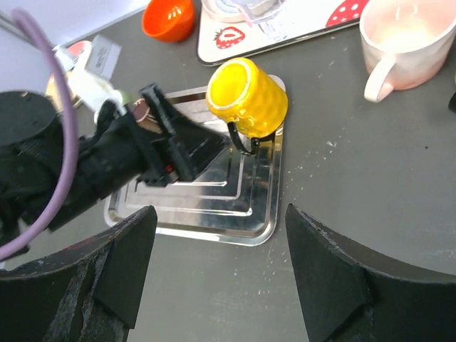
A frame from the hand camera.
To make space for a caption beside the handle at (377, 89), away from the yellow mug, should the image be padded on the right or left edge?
Right.

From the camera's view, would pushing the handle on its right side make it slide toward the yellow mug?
Yes.

